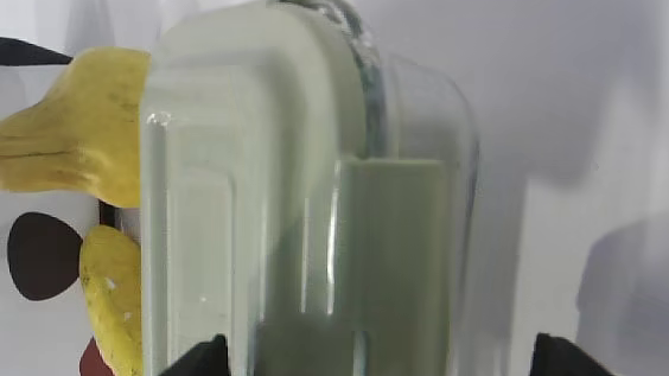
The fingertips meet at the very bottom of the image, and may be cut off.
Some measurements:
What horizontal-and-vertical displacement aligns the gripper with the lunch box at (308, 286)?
0.5 in to the left, then 0.8 in up
